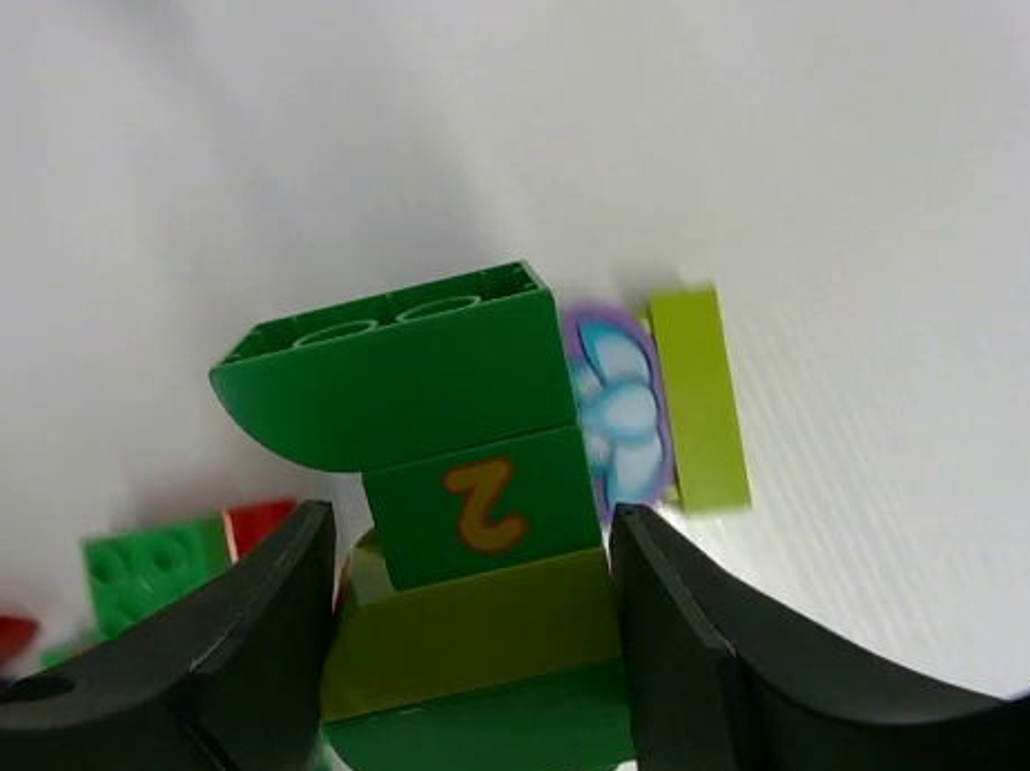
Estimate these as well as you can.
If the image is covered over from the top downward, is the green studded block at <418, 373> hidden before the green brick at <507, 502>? Yes.
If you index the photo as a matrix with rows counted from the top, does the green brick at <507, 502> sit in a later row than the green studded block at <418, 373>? Yes.
